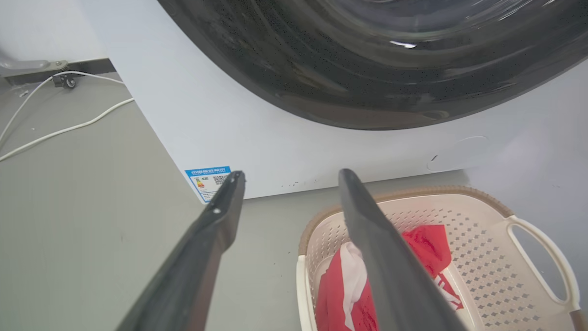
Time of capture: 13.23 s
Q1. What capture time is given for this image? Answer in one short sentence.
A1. The capture time is 13.23 s.

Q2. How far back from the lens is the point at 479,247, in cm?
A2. 35.1cm

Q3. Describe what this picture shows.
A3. Two dark gripper fingers reach over a gray floor toward a pale laundry basket holding red and white fabric, next to a white appliance with a large round dark door.

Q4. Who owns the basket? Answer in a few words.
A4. Can't tell from the photo.

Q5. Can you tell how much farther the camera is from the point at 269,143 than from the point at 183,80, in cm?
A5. 10.0cm

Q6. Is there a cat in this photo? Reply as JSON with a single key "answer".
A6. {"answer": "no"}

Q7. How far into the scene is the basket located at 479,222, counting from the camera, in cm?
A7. 34.4cm

